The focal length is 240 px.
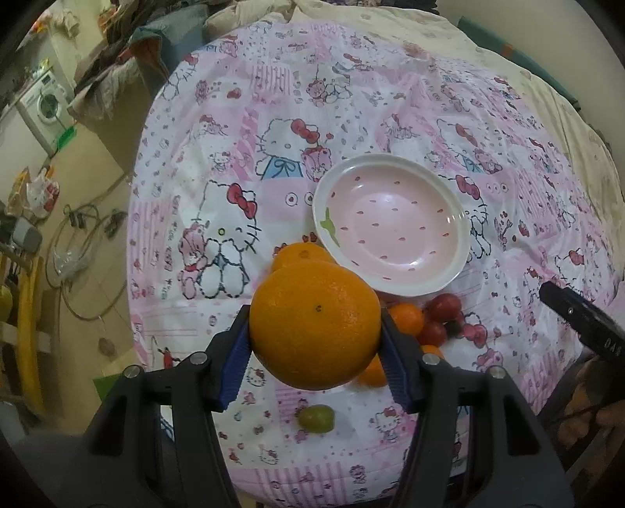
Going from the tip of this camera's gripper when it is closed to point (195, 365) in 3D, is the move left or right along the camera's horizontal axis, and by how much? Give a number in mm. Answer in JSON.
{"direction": "left", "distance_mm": 41}

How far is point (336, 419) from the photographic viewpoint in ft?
0.605

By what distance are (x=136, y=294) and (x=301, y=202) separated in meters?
0.252

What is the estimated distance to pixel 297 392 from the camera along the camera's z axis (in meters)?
0.194

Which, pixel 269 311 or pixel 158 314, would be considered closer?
pixel 269 311

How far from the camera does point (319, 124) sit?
342 mm

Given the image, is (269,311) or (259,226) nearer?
(269,311)

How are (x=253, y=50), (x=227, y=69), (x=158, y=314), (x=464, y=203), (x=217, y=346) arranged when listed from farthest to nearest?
1. (x=253, y=50)
2. (x=227, y=69)
3. (x=464, y=203)
4. (x=158, y=314)
5. (x=217, y=346)

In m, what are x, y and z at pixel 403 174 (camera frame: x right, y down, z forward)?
(0.125, -0.107, 0.311)

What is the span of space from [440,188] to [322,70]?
13.21 inches

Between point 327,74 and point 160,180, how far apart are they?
0.366 metres

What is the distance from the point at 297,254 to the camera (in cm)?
21.4

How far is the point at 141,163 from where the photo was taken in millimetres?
273

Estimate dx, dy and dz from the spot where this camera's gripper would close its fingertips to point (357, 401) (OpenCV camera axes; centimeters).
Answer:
(4.2, 10.9, 6.5)

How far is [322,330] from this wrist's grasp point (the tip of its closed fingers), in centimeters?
4.2

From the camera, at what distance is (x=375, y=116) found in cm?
36.7

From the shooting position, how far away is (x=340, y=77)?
388mm

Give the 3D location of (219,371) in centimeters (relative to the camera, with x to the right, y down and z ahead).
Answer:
(-3.2, 4.1, 6.9)

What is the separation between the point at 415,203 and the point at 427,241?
0.058 meters

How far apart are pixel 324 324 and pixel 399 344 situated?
3.1cm

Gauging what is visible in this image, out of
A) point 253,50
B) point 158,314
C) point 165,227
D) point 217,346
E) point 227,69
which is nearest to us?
point 217,346

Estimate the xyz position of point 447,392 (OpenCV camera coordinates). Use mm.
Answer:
(41, 43, 56)

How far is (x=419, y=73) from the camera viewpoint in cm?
43.3

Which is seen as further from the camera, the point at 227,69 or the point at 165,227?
the point at 227,69

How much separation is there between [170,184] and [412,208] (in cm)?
33.6

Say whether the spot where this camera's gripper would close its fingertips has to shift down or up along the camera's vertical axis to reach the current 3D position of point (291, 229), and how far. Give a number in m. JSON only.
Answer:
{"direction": "up", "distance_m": 0.059}

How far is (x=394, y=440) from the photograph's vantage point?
16.9cm
